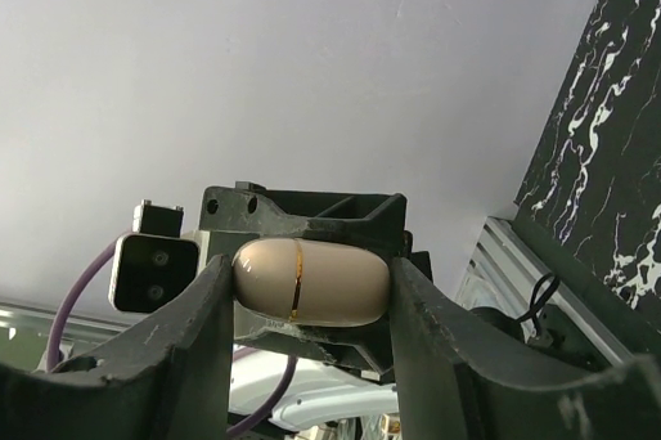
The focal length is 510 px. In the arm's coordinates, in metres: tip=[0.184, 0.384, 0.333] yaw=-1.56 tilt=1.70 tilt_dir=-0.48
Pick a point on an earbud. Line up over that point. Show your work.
Earbud: pixel (289, 279)
Spot straight below the gripper: right of the picture
Error right in the picture ≈ 0.006 m, after correcting for the viewing angle (in raw pixels, the point is left of the landing spot)
Error up in the picture ≈ -0.019 m
Picture right, in the arm's axes = (cos(yaw), sin(yaw)) = (cos(-1.56), sin(-1.56)) = (0.011, -1.000)
Picture up, in the arm's axes = (-sin(yaw), cos(yaw)) = (1.000, 0.011)
Move = error right × picture right + error up × picture up = 0.006 × (0.011, -1.000) + (-0.019) × (1.000, 0.011) = (-0.019, -0.006) m
Target = tip + move = (0.184, 0.384) + (-0.019, -0.006) = (0.165, 0.378) m
Distance to move = √((-0.019)² + (-0.006)²) = 0.01992 m
Lined up already (within 0.02 m)? 0.01992 < 0.02, so yes
